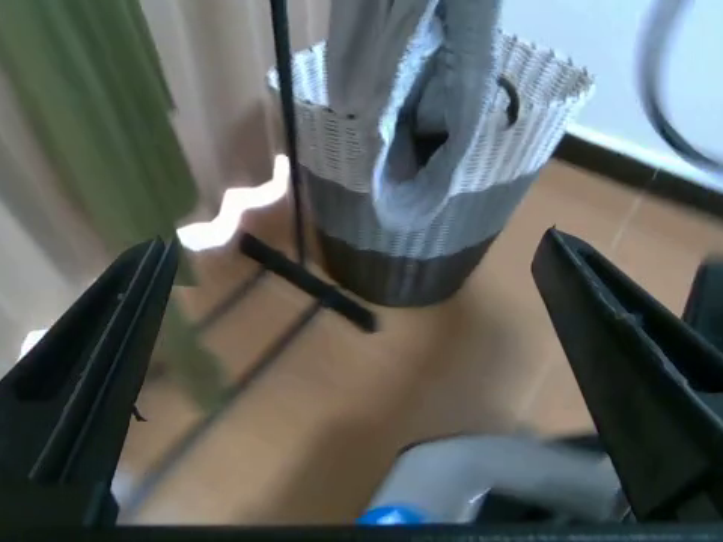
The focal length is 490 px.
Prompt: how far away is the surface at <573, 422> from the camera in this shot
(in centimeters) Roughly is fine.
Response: 93

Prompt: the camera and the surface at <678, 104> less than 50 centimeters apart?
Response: no

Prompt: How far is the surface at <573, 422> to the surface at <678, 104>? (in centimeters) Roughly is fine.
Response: 79

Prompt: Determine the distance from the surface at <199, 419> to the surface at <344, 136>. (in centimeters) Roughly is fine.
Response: 54

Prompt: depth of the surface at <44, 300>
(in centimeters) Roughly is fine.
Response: 73

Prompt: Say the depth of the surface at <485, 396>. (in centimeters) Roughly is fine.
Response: 95

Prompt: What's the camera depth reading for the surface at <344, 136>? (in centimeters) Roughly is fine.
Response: 70

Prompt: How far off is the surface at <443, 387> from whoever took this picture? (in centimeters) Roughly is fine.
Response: 95

